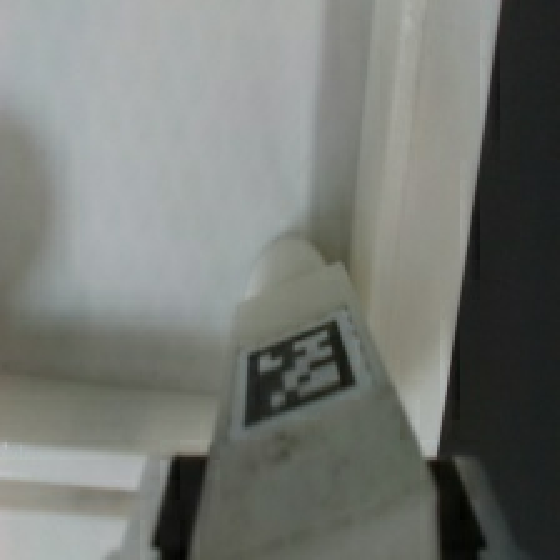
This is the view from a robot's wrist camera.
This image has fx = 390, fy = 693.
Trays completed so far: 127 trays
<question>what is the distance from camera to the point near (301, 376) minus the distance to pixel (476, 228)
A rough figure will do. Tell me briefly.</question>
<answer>My estimate is -3 inches.</answer>
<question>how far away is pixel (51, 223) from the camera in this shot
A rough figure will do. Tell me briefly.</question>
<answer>Pixel (51, 223) sits about 5 inches away.</answer>
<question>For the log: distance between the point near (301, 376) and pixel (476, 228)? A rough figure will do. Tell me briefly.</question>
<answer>Looks like 4 inches.</answer>
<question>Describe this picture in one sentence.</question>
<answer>A pale gripper with a black-and-white square marker on it reaches into the corner of a white surface with raised edges.</answer>
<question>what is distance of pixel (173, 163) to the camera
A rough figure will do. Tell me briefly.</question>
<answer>The depth is 5 inches.</answer>
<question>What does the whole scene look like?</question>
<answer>A light-coloured gripper comes up from the bottom of the view, with its rounded tip near the corner of a white surface bordered by raised edges. The right side of the view is very dark, and soft shadows fall across the white surface. The picture is rather blurry.</answer>
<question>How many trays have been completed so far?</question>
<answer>127 trays</answer>
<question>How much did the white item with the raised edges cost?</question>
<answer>The photo can't tell me that.</answer>
